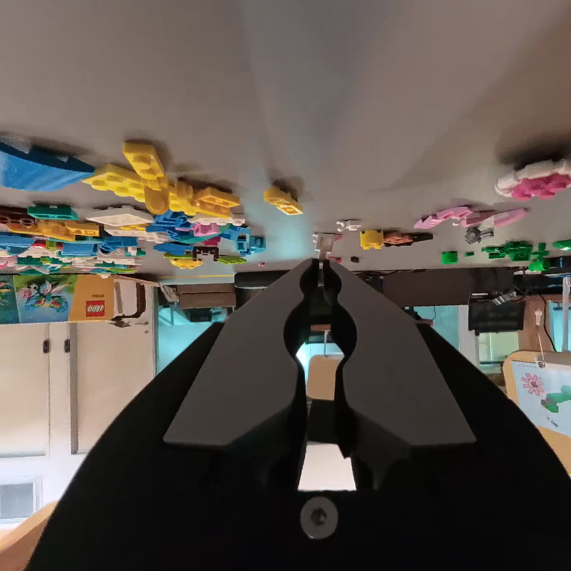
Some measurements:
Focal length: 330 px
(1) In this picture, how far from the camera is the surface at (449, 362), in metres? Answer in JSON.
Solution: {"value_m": 0.078}
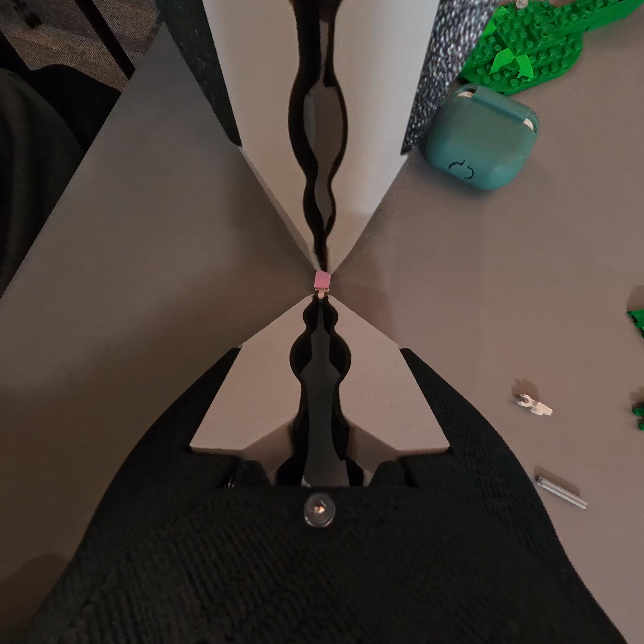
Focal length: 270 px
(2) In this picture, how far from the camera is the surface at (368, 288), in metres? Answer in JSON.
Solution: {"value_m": 0.157}
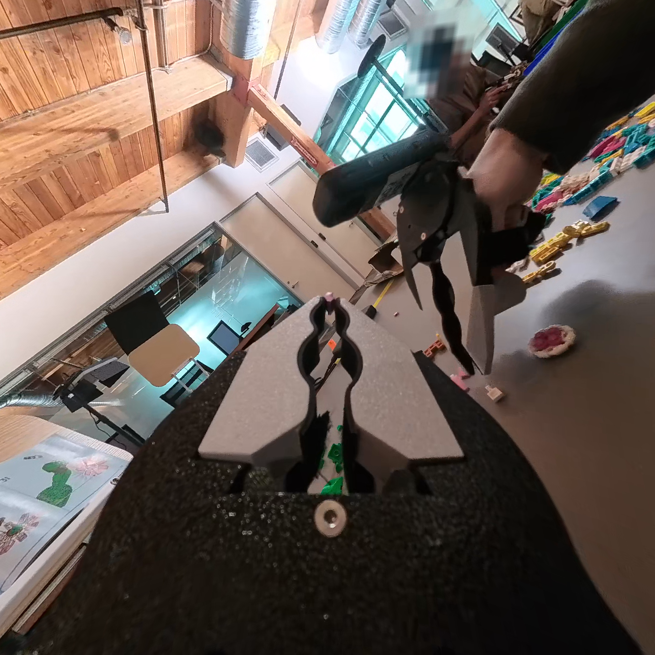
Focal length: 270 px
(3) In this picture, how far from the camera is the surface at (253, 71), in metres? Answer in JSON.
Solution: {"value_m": 3.238}
